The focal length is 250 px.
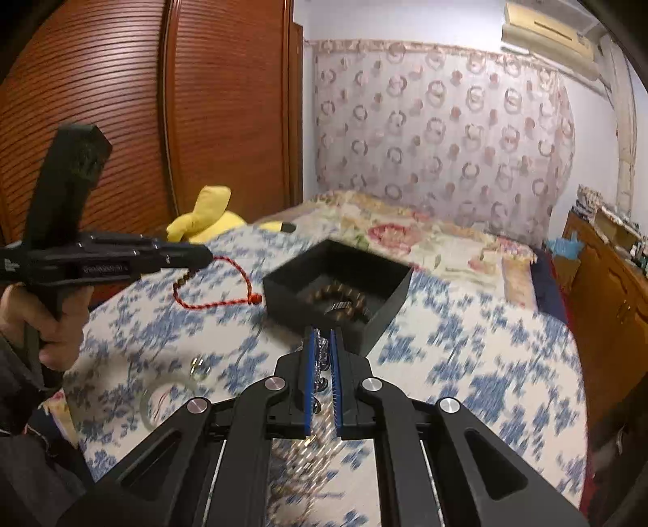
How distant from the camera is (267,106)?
3.414ft

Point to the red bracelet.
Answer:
(218, 302)

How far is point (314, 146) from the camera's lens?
216.7 centimetres

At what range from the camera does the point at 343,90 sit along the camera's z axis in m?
1.75

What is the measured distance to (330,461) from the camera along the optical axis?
156 mm

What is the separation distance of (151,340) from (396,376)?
289 mm

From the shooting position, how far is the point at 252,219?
1238 millimetres

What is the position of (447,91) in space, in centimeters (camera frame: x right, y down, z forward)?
(96.8, -141.0, 136.3)

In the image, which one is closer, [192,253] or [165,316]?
[192,253]

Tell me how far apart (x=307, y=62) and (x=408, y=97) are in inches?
39.83

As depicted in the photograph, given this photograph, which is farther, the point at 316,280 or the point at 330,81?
the point at 330,81

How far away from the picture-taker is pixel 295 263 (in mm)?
305

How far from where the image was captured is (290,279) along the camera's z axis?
1.004 feet

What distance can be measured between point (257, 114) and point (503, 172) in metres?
1.78

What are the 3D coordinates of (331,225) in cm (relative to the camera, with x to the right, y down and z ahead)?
(4.4, -23.0, 117.8)

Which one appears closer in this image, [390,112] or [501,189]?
[501,189]

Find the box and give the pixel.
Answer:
(283, 285)

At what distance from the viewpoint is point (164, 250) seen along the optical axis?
0.510 ft

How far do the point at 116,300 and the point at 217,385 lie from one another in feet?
0.88
